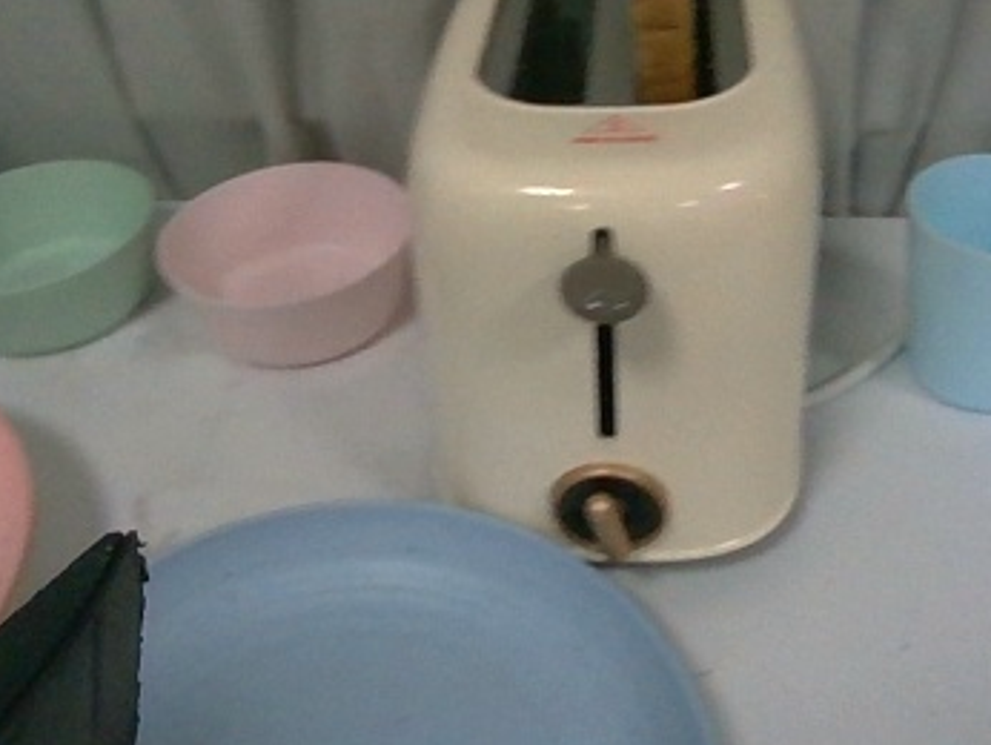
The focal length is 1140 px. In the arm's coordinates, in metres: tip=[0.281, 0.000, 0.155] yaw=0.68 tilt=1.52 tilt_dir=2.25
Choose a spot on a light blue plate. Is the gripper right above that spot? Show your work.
Light blue plate: pixel (422, 740)
Going straight down, the gripper lands: below the image
Error right in the image ≈ -0.042 m
Error up in the image ≈ 0.148 m
Image right, in the arm's axes = (cos(yaw), sin(yaw)) = (cos(0.68), sin(0.68)) = (0.778, 0.629)
Image up, in the arm's axes = (-sin(yaw), cos(yaw)) = (-0.629, 0.778)
Move = error right × image right + error up × image up = -0.042 × (0.778, 0.629) + 0.148 × (-0.629, 0.778) = (-0.126, 0.089) m
Target = tip + move = (0.281, 0.000) + (-0.126, 0.089) = (0.155, 0.089) m
Distance to move = √((-0.126)² + 0.089²) = 0.154 m
Lined up (within 0.02 m)? 0.154 ≥ 0.02, so no
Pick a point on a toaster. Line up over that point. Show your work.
Toaster: pixel (614, 247)
Going straight down, the gripper lands: below the image
Error right in the image ≈ 0.025 m
Error up in the image ≈ 0.204 m
Image right, in the arm's axes = (cos(yaw), sin(yaw)) = (cos(0.68), sin(0.68)) = (0.778, 0.629)
Image up, in the arm's axes = (-sin(yaw), cos(yaw)) = (-0.629, 0.778)
Move = error right × image right + error up × image up = 0.025 × (0.778, 0.629) + 0.204 × (-0.629, 0.778) = (-0.109, 0.174) m
Target = tip + move = (0.281, 0.000) + (-0.109, 0.174) = (0.172, 0.174) m
Distance to move = √((-0.109)² + 0.174²) = 0.205 m
Lined up to begin with (within 0.02 m)? 0.205 ≥ 0.02, so no
